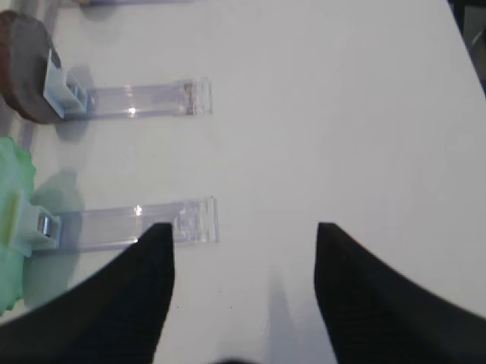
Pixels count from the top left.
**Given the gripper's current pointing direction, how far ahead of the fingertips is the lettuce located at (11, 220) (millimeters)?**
132 millimeters

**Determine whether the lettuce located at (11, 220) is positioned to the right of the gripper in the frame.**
no

